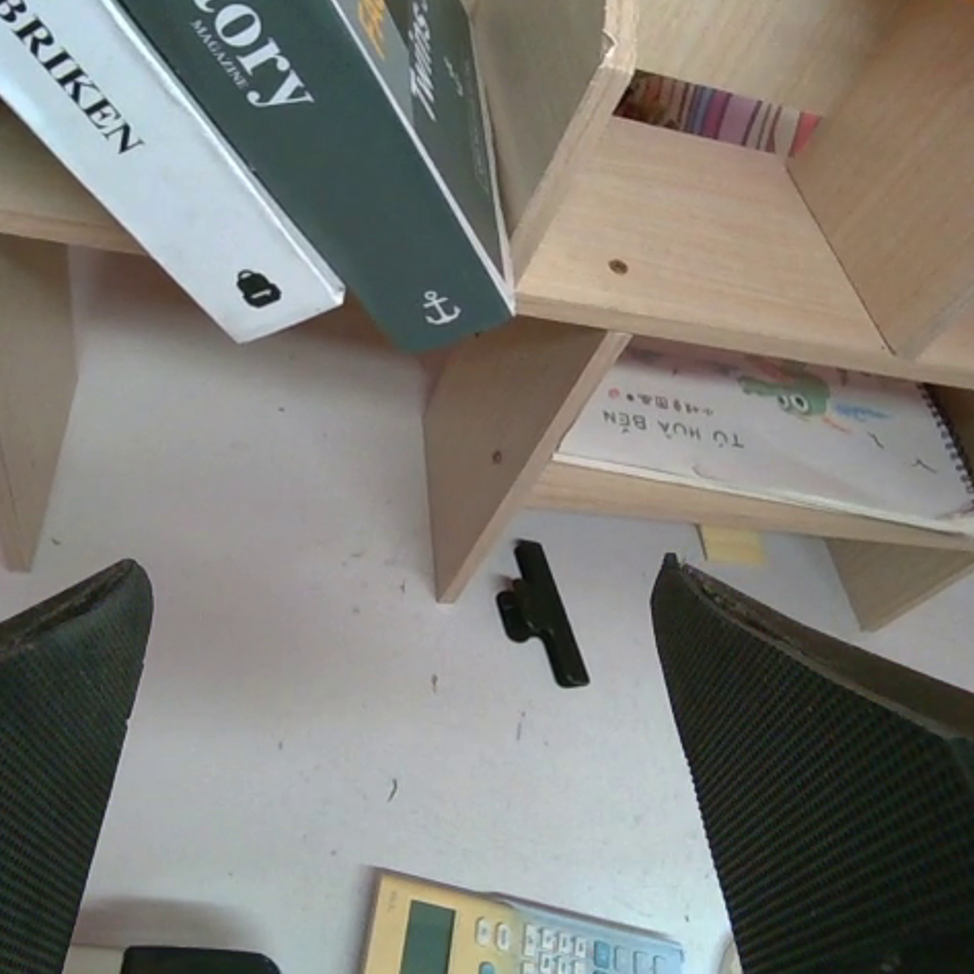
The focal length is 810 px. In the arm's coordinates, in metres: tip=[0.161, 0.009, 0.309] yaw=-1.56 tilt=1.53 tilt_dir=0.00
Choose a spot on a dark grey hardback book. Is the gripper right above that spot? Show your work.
Dark grey hardback book: pixel (342, 91)
Going straight down, the gripper lands at: (243, 891)
Offset right in the image: about -0.023 m (as if seen from straight overhead; perspective puts the point's pixel right of the landing spot)
Offset up in the image: about 0.108 m
Image right, in the arm's axes = (cos(yaw), sin(yaw)) = (cos(-1.56), sin(-1.56)) = (0.011, -1.000)
Image up, in the arm's axes = (-sin(yaw), cos(yaw)) = (1.000, 0.011)
Move = offset right * image right + offset up * image up = -0.023 * (0.011, -1.000) + 0.108 * (1.000, 0.011) = (0.108, 0.024) m
New position = tip + move = (0.161, 0.009) + (0.108, 0.024) = (0.269, 0.033) m
Distance to move = sqrt(0.108^2 + 0.024^2) = 0.111 m
Lined up (within 0.02 m)? 0.111 >= 0.02, so no
